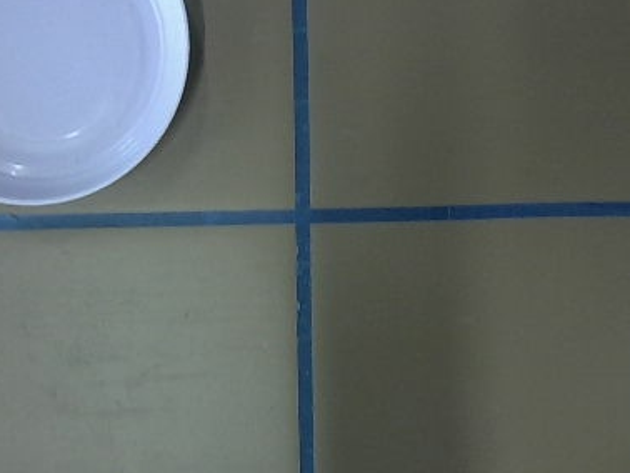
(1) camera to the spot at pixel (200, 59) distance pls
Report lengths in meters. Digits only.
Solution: 0.500
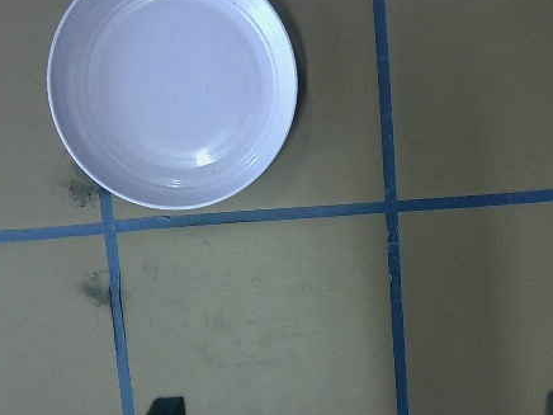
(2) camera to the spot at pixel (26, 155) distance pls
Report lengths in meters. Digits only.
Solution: 0.512
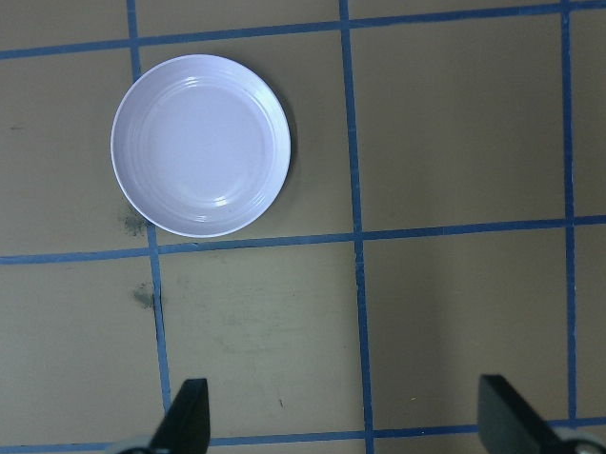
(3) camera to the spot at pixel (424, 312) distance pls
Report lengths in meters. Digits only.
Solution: 0.511
